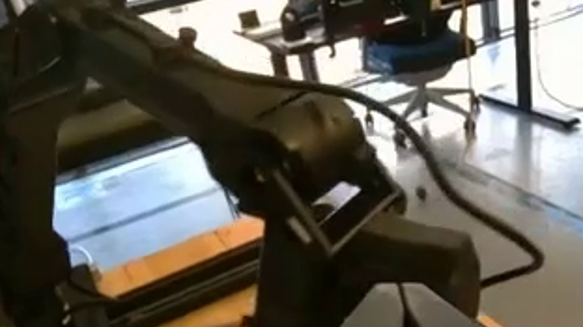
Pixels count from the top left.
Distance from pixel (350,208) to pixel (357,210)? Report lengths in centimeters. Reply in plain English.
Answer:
They're about 0.5 centimeters apart.
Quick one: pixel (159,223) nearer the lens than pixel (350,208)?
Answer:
no
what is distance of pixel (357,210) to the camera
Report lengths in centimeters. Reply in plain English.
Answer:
35.3 centimeters, roughly.
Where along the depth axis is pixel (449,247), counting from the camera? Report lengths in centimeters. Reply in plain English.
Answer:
Somewhere near 33.7 centimeters.
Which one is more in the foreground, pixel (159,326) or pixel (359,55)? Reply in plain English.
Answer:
pixel (159,326)
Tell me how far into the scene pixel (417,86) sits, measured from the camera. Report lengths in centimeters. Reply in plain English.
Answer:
It's 333.4 centimeters away.
